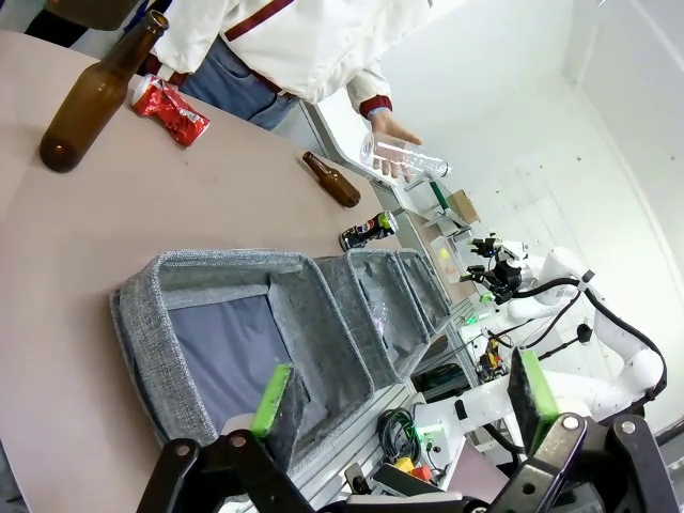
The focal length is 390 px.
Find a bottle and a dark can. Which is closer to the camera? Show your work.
Bottle: pixel (94, 98), depth ≈ 27.7 cm
Dark can: pixel (369, 230), depth ≈ 84.3 cm
Depths: 27.7 < 84.3
Closer to the camera: bottle
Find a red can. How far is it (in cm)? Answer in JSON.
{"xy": [169, 109], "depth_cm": 49.0}
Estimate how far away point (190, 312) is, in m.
0.402
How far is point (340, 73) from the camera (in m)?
0.802
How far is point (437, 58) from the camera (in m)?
2.475
